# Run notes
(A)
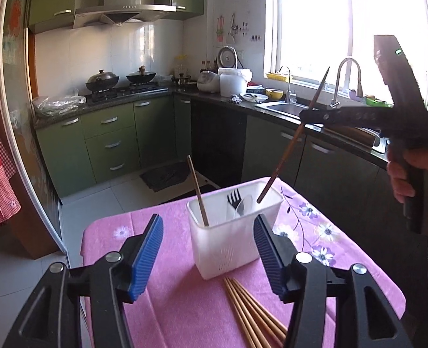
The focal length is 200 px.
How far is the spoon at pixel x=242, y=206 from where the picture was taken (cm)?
34.0 cm.
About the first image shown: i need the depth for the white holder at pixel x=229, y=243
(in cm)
29.1 cm.
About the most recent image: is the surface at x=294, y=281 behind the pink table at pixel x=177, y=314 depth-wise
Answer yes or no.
No.
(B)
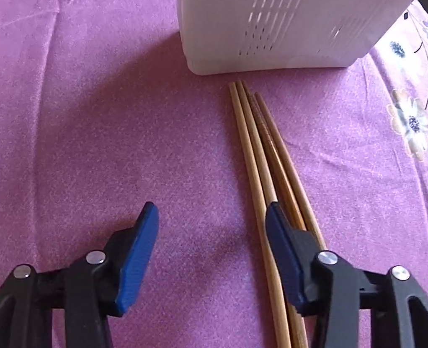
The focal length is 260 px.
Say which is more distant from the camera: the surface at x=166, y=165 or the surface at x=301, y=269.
The surface at x=166, y=165.
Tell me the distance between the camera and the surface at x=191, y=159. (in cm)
14.3 cm.
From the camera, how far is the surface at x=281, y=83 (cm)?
16.0 cm.
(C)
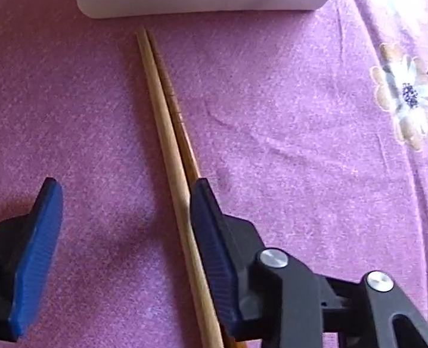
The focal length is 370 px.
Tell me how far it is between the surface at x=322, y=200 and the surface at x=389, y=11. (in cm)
13.7 cm.
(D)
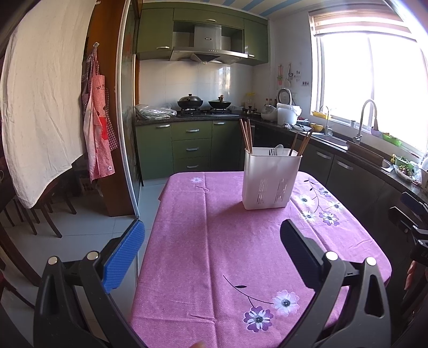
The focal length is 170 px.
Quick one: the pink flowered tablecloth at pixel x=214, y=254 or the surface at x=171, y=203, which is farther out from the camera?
The surface at x=171, y=203.
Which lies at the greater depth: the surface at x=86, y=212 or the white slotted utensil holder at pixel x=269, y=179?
The surface at x=86, y=212.
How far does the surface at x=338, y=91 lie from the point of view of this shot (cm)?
117.3 cm.
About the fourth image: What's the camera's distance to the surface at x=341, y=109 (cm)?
122.0 cm.
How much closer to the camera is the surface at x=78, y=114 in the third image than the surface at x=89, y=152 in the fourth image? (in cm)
79.2 cm.
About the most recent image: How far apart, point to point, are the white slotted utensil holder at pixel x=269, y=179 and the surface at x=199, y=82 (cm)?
216.4 cm.
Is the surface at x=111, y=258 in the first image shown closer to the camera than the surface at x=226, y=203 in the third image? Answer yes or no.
Yes.
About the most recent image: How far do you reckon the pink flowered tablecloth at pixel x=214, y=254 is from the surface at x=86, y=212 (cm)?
172.7 cm.
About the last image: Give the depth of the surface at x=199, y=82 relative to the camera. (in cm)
206.5 cm.
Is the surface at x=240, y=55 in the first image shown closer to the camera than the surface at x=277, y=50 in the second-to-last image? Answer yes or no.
No.
